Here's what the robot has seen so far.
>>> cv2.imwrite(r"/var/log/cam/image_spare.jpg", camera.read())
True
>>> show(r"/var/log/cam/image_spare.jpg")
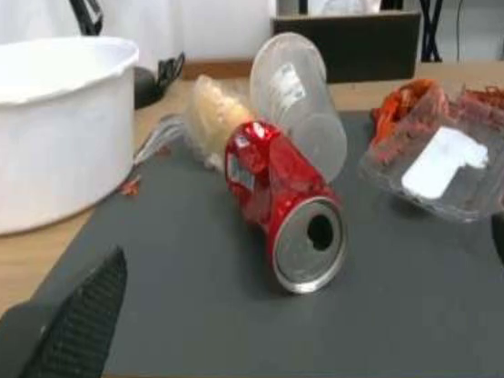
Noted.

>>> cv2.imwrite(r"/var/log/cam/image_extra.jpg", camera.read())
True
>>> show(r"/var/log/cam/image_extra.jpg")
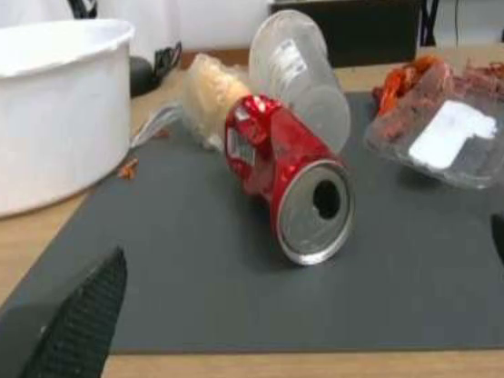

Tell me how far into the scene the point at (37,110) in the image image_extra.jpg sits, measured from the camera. From where the picture was taken, the point at (37,110) in the image image_extra.jpg is about 0.339 meters away.
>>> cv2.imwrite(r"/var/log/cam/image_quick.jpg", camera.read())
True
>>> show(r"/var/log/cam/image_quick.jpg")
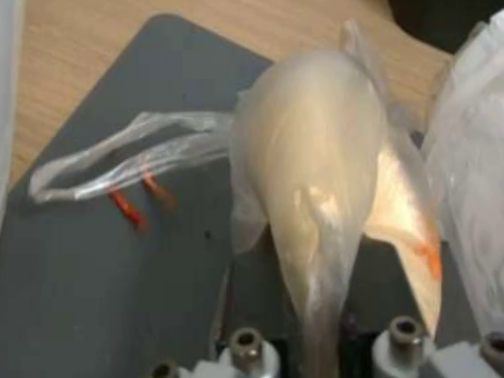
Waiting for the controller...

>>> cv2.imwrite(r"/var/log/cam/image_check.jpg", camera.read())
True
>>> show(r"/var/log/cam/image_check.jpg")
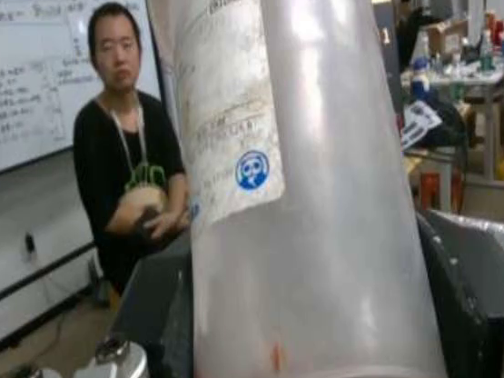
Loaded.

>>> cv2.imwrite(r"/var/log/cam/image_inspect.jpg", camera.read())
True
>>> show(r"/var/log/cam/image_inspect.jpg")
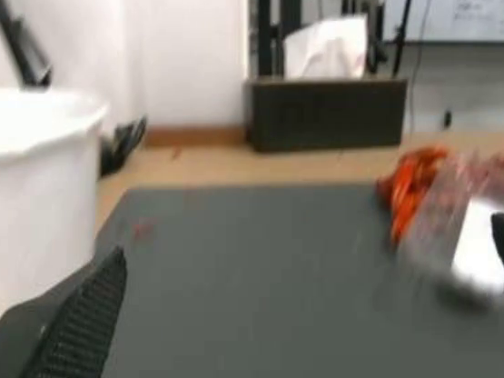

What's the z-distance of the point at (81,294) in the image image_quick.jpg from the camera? The distance between the lens and the point at (81,294) in the image image_quick.jpg is 0.128 meters.
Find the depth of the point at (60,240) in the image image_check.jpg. The z-distance from the camera to the point at (60,240) in the image image_check.jpg is 2.675 meters.
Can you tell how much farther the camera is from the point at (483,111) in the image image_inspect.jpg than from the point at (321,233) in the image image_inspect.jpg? The additional distance from the camera to the point at (483,111) in the image image_inspect.jpg, beyond the point at (321,233) in the image image_inspect.jpg, is 2.465 meters.
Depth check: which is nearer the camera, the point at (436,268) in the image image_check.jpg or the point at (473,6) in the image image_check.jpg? Comparing how far the point at (436,268) in the image image_check.jpg and the point at (473,6) in the image image_check.jpg are from the camera, the nearer is the point at (436,268) in the image image_check.jpg.
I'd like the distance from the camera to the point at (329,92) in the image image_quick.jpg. The camera sees the point at (329,92) in the image image_quick.jpg at a depth of 0.115 meters.
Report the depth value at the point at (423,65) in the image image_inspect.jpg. Relative to the camera, the point at (423,65) in the image image_inspect.jpg sits at a depth of 2.748 meters.
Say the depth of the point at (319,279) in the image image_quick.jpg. The camera sees the point at (319,279) in the image image_quick.jpg at a depth of 0.100 meters.
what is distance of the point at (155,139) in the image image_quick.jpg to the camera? Relative to the camera, the point at (155,139) in the image image_quick.jpg sits at a depth of 0.177 meters.
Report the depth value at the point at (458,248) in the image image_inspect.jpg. The picture puts the point at (458,248) in the image image_inspect.jpg at a depth of 0.302 meters.
